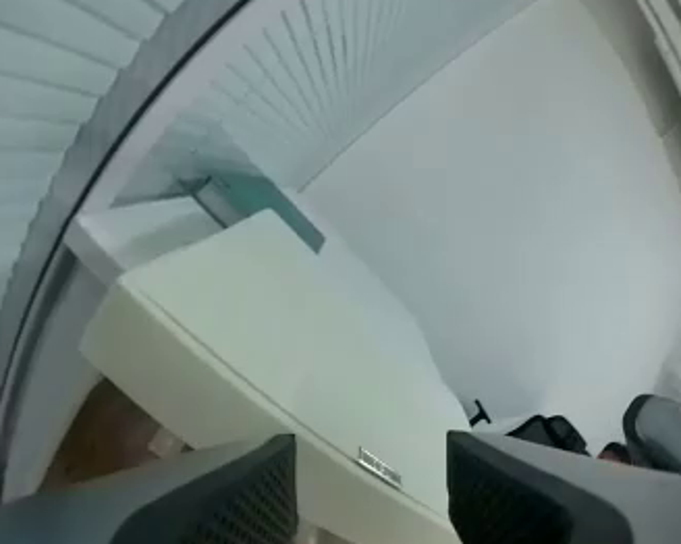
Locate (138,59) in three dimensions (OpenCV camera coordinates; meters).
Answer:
(-0.135, -0.139, 0.169)

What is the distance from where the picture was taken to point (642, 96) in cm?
119.9

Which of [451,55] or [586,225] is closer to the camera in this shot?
[451,55]

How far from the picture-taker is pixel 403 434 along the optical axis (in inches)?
8.24

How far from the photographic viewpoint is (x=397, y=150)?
4.241ft

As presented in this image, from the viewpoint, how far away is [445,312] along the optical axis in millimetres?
1617

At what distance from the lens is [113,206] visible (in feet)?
0.79

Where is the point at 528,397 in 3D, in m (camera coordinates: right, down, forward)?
(1.343, 0.913, 1.918)

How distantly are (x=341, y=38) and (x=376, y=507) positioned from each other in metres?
0.52

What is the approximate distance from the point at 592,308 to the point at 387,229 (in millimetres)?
1518

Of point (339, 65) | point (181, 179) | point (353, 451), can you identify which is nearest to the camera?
point (353, 451)

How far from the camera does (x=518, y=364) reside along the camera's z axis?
1792 mm

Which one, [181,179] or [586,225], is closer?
[181,179]

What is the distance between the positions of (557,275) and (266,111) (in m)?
1.79

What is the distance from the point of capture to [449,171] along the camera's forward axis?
52.63 inches

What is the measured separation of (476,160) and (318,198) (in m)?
0.74

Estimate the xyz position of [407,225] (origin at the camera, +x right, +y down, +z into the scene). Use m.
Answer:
(0.312, -0.220, 1.428)

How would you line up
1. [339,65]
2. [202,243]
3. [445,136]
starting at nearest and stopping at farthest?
[202,243], [339,65], [445,136]

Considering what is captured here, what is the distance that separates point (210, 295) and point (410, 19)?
596 millimetres

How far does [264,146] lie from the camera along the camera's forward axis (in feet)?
1.82

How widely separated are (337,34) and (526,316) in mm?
1802

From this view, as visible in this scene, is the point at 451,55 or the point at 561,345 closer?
the point at 451,55

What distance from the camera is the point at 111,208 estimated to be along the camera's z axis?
0.23m
